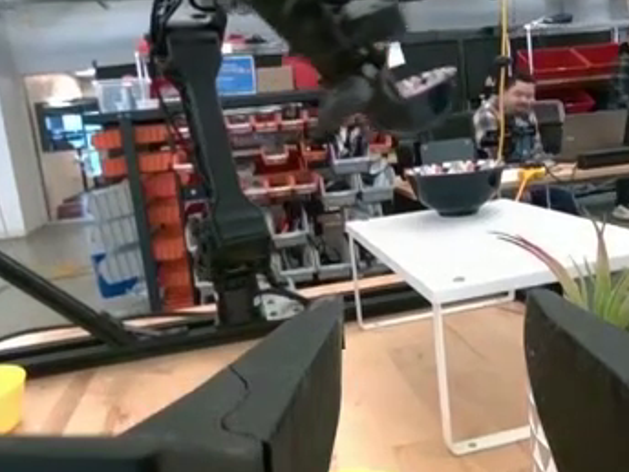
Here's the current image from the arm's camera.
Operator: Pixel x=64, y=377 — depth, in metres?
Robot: 0.723 metres
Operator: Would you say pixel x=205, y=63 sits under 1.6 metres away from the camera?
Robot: yes
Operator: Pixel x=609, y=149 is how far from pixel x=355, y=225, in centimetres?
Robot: 244.7 centimetres
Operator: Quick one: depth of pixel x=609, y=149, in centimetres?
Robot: 269.3 centimetres
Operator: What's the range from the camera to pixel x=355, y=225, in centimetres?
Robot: 70.4 centimetres
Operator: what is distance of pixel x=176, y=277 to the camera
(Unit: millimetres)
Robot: 2837 millimetres
